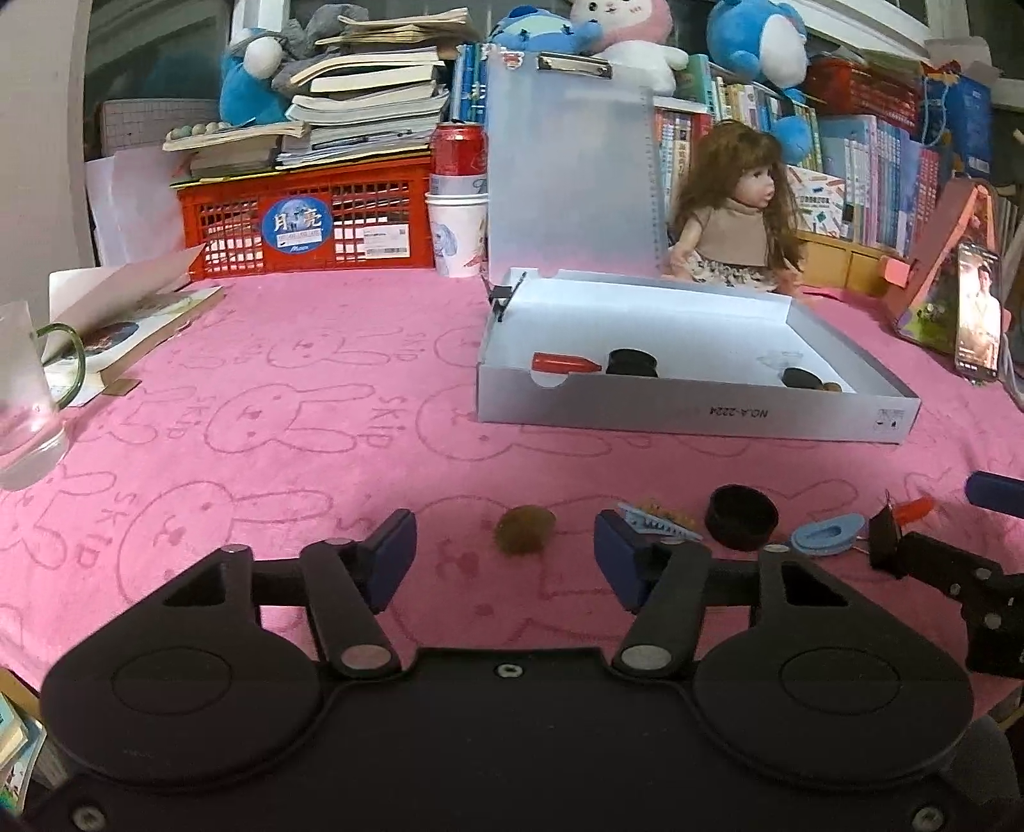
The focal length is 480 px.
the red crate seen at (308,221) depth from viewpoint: 56 centimetres
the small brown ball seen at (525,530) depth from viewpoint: 18 centimetres
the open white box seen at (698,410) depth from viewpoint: 25 centimetres
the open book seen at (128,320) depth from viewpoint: 38 centimetres
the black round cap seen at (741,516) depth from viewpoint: 19 centimetres
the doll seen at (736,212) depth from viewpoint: 51 centimetres
